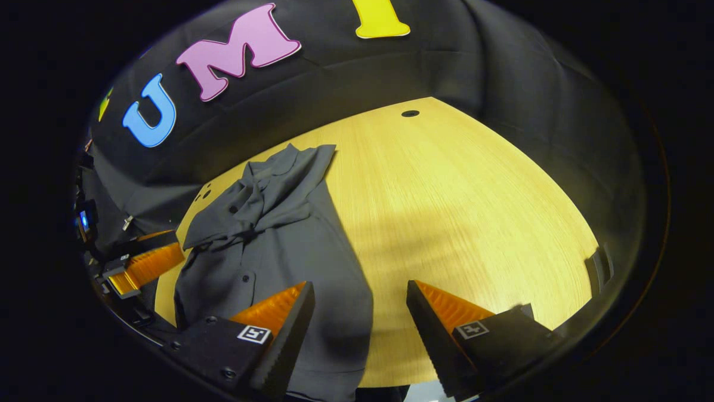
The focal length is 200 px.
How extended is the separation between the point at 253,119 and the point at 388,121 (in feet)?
1.480

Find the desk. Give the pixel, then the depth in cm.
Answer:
(477, 211), 21.0 cm

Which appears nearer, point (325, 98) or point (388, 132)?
point (388, 132)

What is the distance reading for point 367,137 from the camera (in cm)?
45.9

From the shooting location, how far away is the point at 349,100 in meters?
0.550

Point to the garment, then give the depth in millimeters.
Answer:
(275, 241), 283 millimeters

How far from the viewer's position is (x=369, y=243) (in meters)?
0.236

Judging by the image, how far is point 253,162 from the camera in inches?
22.25

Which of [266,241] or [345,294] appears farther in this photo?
[266,241]

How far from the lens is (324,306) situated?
0.183m

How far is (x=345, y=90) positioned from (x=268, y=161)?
35.6 centimetres

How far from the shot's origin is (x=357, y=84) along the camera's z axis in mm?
501

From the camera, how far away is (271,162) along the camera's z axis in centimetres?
53.9

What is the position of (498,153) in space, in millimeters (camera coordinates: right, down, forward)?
(255, -97, 265)

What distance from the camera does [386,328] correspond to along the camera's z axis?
150 millimetres

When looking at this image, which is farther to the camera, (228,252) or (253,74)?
(253,74)

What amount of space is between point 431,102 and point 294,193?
0.532 m

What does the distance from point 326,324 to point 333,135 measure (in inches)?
20.86

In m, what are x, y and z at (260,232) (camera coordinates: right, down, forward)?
(-0.174, 0.065, 0.312)
